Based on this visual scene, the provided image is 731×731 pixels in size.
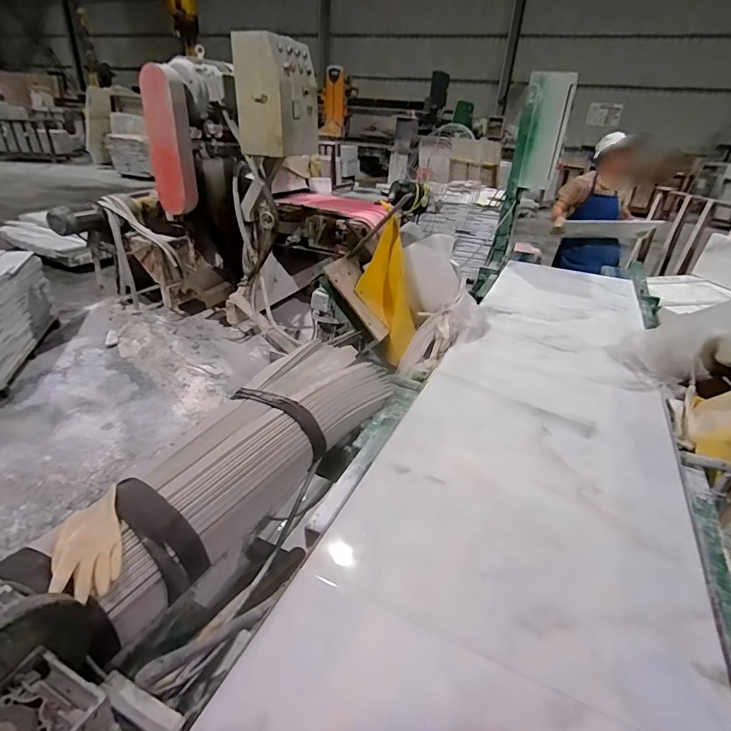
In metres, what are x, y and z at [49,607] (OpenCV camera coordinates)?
(-0.386, 0.296, 0.541)

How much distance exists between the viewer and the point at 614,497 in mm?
910

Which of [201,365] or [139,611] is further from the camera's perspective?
[201,365]

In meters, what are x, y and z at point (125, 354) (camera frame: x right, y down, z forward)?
(-1.423, -0.067, 2.627)

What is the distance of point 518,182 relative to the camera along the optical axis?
2202 millimetres

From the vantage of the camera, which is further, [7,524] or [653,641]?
[7,524]

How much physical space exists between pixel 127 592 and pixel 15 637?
267 mm

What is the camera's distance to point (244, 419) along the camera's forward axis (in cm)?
109.5

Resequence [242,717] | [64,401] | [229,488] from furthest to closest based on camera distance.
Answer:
[64,401], [229,488], [242,717]

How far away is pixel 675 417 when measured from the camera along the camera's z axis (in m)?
1.19

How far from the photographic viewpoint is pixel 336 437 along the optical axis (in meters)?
1.17

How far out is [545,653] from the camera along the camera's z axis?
0.65 meters

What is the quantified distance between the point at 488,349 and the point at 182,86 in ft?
6.88

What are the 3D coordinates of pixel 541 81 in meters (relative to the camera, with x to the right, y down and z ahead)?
(0.785, -1.270, 1.978)

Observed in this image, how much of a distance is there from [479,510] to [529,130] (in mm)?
1945

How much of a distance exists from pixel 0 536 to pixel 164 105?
206.9 centimetres

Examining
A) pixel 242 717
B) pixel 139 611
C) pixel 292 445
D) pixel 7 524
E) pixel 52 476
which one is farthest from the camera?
pixel 52 476

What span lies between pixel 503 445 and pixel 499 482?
0.354 ft

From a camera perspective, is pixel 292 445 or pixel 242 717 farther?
pixel 292 445

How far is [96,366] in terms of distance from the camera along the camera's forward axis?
251.1 centimetres

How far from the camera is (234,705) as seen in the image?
53.9 centimetres

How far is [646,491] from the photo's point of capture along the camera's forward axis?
918 millimetres

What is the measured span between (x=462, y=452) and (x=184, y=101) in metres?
2.35
